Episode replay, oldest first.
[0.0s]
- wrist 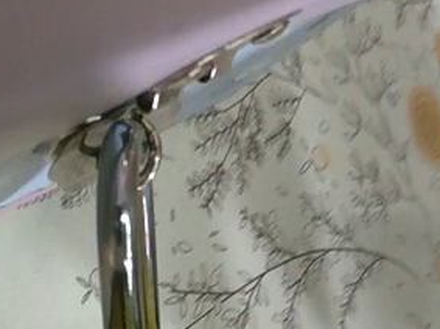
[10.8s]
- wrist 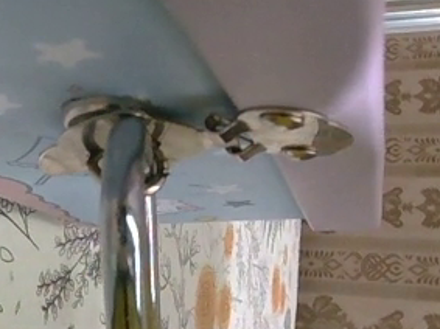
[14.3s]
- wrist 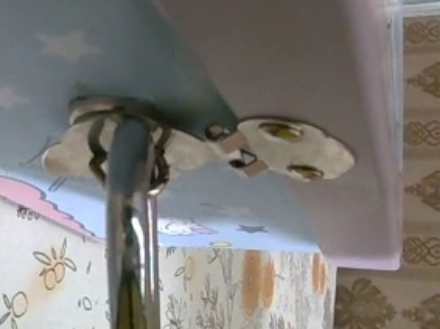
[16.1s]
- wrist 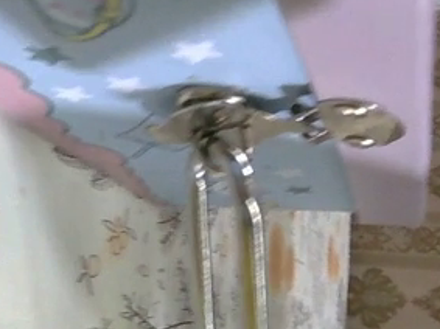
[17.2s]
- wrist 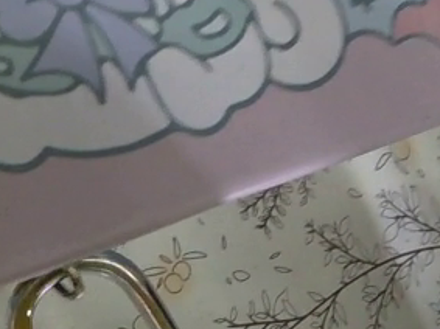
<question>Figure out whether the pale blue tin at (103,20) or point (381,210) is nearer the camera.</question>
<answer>the pale blue tin at (103,20)</answer>
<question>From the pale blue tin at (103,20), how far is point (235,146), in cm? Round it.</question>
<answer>approximately 2 cm</answer>
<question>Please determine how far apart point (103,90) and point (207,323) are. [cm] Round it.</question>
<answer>approximately 10 cm</answer>
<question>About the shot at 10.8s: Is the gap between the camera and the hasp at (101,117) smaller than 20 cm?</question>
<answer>yes</answer>
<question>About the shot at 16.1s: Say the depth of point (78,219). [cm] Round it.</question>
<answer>approximately 14 cm</answer>
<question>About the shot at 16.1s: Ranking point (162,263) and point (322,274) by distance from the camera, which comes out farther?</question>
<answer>point (322,274)</answer>
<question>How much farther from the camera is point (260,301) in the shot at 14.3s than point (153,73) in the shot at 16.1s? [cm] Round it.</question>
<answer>25 cm</answer>
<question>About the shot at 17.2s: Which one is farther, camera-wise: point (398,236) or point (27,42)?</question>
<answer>point (398,236)</answer>
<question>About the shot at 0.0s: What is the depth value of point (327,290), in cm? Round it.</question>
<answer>approximately 22 cm</answer>
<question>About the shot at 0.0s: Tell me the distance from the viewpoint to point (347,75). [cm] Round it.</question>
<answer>approximately 26 cm</answer>
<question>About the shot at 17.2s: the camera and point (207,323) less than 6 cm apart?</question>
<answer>no</answer>
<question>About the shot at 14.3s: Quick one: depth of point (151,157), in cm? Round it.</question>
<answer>approximately 7 cm</answer>
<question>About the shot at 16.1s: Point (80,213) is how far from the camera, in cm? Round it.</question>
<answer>approximately 14 cm</answer>
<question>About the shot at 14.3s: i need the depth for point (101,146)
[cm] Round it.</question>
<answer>approximately 8 cm</answer>
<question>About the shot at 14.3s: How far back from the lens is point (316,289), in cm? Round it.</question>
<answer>approximately 53 cm</answer>
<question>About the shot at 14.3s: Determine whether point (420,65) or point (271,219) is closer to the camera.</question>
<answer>point (271,219)</answer>
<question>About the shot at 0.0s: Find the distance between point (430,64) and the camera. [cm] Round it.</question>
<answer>approximately 32 cm</answer>
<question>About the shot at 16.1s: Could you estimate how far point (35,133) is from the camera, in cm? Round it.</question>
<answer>approximately 12 cm</answer>
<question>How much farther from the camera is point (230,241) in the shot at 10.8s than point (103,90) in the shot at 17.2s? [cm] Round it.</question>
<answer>30 cm</answer>
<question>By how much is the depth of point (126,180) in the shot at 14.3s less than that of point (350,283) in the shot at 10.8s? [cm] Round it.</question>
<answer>63 cm</answer>
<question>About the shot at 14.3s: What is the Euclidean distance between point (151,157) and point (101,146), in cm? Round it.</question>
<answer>approximately 1 cm</answer>
